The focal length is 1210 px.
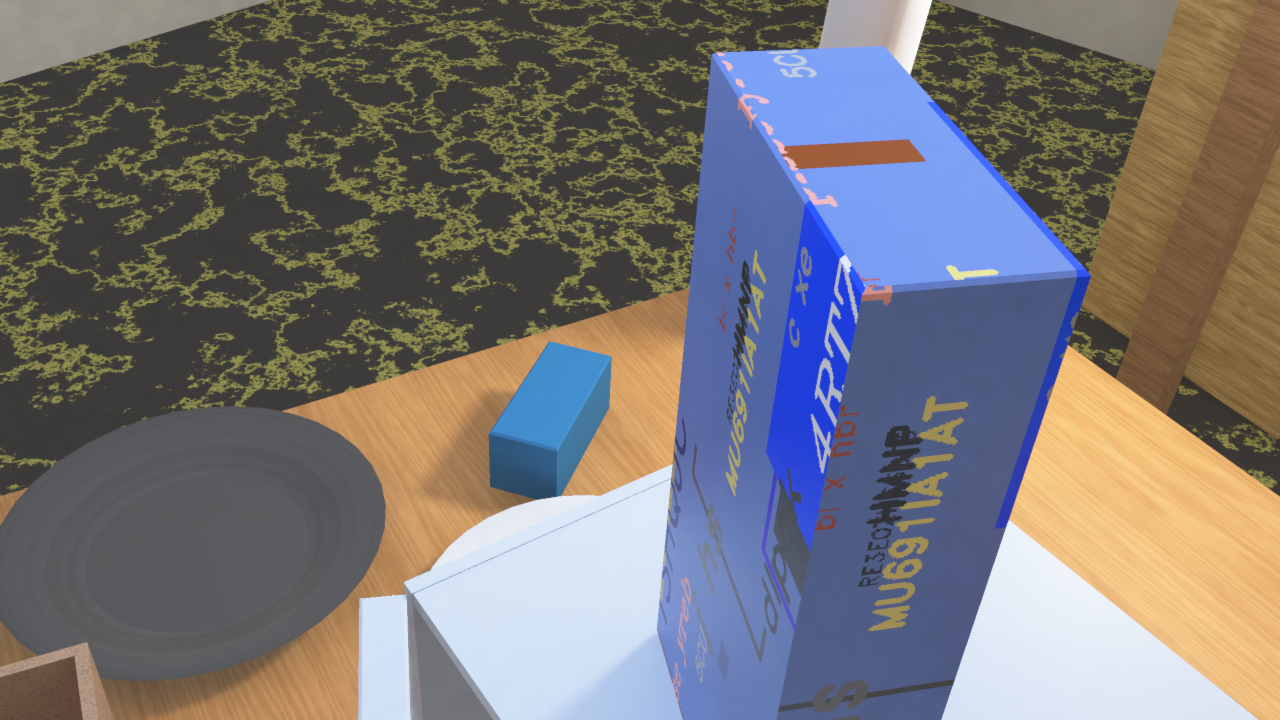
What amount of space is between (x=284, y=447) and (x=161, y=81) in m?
2.37

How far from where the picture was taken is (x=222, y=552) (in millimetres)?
710

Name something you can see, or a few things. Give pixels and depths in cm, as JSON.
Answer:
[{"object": "block", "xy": [550, 422], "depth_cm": 75.1}]

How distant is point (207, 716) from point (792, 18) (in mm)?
3029

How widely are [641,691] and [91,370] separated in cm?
188.4

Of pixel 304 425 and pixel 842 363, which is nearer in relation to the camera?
pixel 842 363

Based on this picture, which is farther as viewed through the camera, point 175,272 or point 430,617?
point 175,272

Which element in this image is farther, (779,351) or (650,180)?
(650,180)

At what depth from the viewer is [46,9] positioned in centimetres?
280.3

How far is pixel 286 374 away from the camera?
2015 millimetres

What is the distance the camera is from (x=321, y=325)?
212.7 centimetres

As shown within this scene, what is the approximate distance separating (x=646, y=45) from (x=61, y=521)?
2.64 metres

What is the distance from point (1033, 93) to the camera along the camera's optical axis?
3.06m

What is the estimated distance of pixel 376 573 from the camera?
70.9cm

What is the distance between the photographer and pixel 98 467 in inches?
29.27

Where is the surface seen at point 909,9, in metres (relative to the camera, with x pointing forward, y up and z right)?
(0.689, 0.199, 0.153)

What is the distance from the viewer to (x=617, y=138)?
2.74 metres

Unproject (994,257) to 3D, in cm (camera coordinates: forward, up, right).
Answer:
(19.2, 1.6, 5.6)
